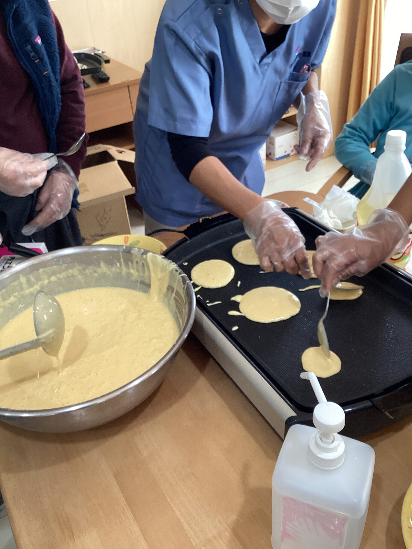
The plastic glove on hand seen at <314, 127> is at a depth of 1.29 m.
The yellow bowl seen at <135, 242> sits 1.11 m from the camera.
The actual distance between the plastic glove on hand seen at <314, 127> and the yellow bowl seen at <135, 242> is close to 0.50 m.
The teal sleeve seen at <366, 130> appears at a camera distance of 1.55 m.
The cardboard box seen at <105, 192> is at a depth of 1.83 m.
